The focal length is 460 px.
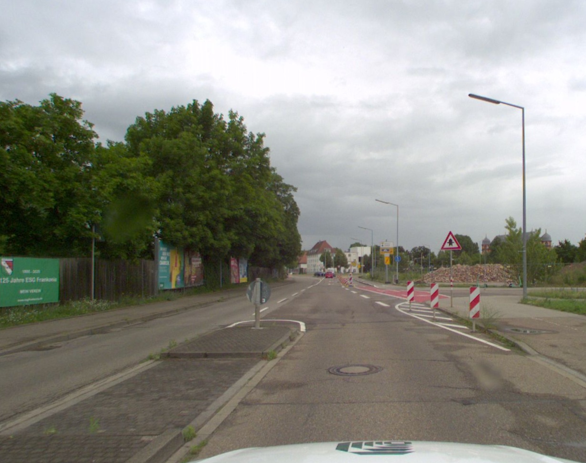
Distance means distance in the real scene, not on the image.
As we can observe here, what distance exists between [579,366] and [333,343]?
4.70 m

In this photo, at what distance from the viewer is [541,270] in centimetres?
3831

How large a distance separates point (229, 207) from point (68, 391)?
85.7 ft

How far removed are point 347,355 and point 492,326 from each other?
4.50 m

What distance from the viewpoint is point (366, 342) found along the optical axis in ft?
31.0

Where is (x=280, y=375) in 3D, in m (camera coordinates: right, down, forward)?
(-0.14, 2.09, 6.80)

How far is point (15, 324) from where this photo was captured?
45.1 feet

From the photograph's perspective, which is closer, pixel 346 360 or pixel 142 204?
pixel 346 360

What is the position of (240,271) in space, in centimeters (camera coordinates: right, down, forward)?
(-448, 374, 4432)

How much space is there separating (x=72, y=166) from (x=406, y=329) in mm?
14230

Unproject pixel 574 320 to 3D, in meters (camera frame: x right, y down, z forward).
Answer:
(7.56, 2.34, 11.26)

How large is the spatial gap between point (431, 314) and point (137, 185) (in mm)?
12932

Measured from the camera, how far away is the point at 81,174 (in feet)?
62.8

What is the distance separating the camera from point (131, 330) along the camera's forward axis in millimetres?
13146

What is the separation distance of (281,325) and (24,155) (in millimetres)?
10884

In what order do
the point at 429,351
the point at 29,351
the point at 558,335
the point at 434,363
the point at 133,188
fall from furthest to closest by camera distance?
the point at 133,188
the point at 29,351
the point at 558,335
the point at 429,351
the point at 434,363

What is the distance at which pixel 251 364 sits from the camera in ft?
25.4

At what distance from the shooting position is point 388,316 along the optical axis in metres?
14.8

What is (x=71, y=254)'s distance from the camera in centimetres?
1877

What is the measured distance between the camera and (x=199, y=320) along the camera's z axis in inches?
607

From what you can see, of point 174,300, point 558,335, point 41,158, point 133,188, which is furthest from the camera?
point 174,300

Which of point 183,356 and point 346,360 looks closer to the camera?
point 346,360

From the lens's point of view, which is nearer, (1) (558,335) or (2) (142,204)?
(1) (558,335)
